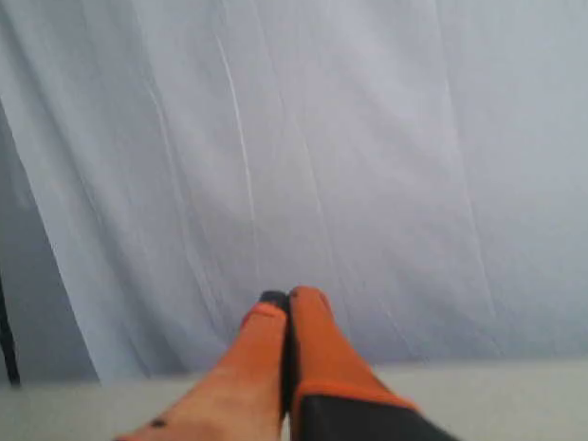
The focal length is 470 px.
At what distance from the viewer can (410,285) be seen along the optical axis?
0.77 m

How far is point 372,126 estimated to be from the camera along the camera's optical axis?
721mm

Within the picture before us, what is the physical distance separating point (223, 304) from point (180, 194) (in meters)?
0.22

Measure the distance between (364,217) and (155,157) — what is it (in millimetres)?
386

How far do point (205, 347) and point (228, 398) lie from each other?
0.88 m

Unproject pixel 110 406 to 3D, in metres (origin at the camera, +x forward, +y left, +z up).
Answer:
(0.767, 0.294, -0.297)

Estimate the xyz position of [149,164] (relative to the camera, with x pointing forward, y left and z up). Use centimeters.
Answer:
(83.9, 26.0, 10.1)

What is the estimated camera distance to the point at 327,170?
757mm

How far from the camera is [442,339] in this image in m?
0.77

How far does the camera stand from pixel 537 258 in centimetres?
70.5

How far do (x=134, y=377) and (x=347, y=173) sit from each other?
23.91 inches

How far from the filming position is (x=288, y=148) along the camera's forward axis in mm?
763

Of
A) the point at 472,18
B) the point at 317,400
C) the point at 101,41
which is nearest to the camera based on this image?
the point at 317,400

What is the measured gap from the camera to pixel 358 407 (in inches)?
2.71

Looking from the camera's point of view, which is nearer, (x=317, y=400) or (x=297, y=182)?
(x=317, y=400)

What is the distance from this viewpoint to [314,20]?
0.69 m

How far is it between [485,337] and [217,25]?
0.65 metres

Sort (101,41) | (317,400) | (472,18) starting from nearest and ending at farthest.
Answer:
(317,400)
(472,18)
(101,41)

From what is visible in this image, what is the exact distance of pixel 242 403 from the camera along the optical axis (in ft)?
0.23

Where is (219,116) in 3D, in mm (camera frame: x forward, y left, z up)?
(779, 125, 176)

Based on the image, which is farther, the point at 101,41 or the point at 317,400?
the point at 101,41

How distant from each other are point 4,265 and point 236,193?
55.0 cm

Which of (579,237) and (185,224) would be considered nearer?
(579,237)
